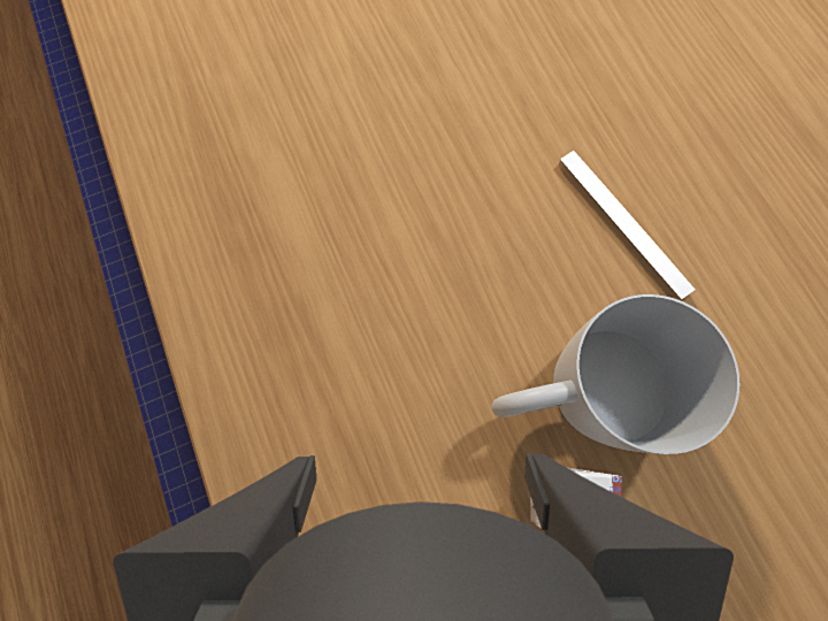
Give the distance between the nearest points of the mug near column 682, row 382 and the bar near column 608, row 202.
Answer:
3.3 centimeters.
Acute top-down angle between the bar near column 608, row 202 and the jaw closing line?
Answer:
57 deg.
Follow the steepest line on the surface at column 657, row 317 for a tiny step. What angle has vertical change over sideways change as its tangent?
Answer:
87 deg.
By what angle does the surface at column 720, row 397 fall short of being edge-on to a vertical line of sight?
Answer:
1 deg.
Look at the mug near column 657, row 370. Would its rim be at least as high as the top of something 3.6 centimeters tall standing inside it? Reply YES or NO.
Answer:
YES.
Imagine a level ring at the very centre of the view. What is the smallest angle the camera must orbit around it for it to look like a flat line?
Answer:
75 deg.
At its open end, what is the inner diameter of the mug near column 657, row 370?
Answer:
7.0 centimeters.
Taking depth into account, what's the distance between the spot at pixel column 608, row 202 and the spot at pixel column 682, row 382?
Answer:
11.4 centimeters.
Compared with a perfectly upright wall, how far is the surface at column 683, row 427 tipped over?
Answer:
4 deg.
